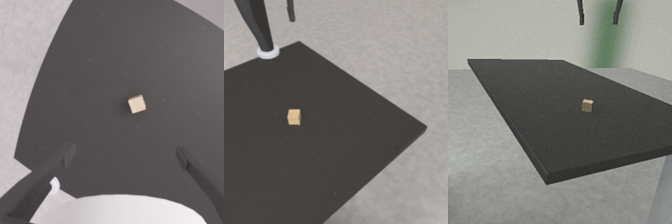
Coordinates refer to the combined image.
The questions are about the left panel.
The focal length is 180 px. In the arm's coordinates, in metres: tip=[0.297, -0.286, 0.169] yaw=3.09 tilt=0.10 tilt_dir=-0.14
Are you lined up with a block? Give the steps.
Block: at (137, 103)
Where the gripper would land: (137, 103)
Gap right in the image ≈ -0.001 m
Gap up in the image ≈ -0.001 m
Image right, in the arm's axes = (cos(yaw), sin(yaw)) = (cos(3.09), sin(3.09)) = (-0.999, 0.052)
Image up, in the arm's axes = (-sin(yaw), cos(yaw)) = (-0.052, -0.999)
Move = gap right × image right + gap up × image up = -0.001 × (-0.999, 0.052) + (-0.001) × (-0.052, -0.999) = (0.001, 0.001) m
Goal = tip + move = (0.297, -0.286) + (0.001, 0.001) = (0.298, -0.285) m
Distance to move = √(0.001² + 0.001²) = 0.001 m
Lined up (within 0.02 m)? 0.001 < 0.02, so yes
